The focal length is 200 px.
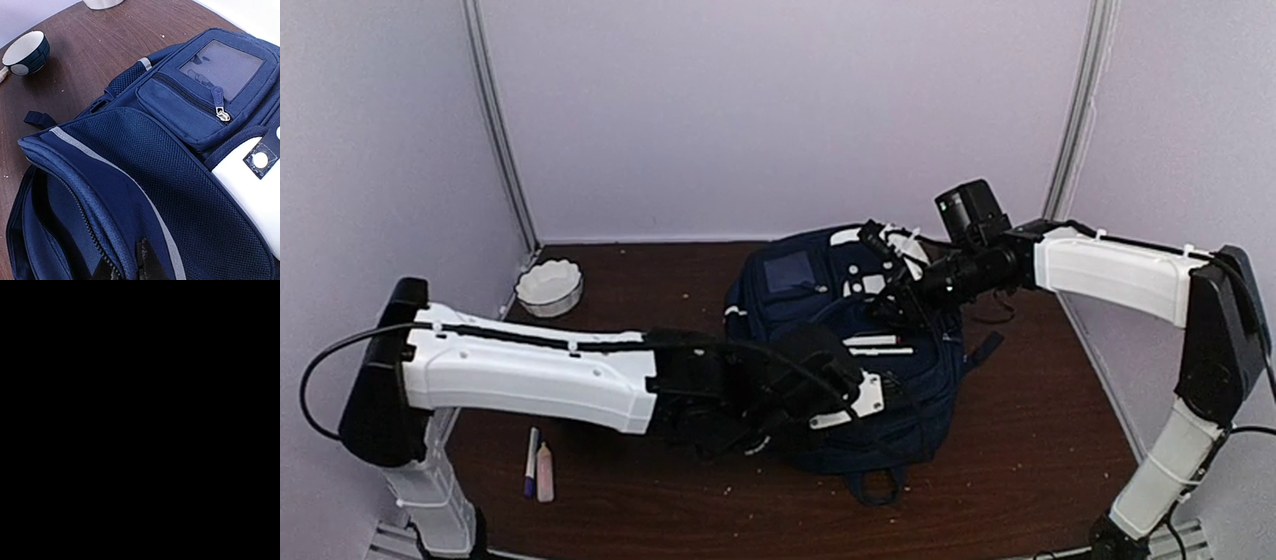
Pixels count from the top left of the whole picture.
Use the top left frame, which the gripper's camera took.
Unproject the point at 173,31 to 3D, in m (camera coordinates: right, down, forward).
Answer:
(0.076, -0.234, 0.381)

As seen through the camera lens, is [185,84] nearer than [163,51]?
Yes

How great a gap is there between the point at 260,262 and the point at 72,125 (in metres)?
0.205

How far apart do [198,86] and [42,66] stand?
35.9cm

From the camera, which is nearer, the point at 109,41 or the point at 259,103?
the point at 259,103

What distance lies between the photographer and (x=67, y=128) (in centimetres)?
19.0

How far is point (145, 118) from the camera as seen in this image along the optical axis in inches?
7.56

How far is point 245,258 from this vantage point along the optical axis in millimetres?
111

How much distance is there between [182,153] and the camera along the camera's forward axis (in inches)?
6.56

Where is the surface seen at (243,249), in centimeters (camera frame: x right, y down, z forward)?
(7.6, 7.8, 11.5)

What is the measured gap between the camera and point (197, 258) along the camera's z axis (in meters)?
0.125

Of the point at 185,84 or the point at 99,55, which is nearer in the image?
the point at 185,84

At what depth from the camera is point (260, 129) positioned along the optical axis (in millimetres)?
154

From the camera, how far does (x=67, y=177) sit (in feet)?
0.295

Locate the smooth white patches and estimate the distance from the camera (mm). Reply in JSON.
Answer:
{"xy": [254, 204], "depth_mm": 132}

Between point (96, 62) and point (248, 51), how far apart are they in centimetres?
28.0

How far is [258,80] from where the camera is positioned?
0.181 meters

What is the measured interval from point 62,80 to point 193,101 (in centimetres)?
27.9
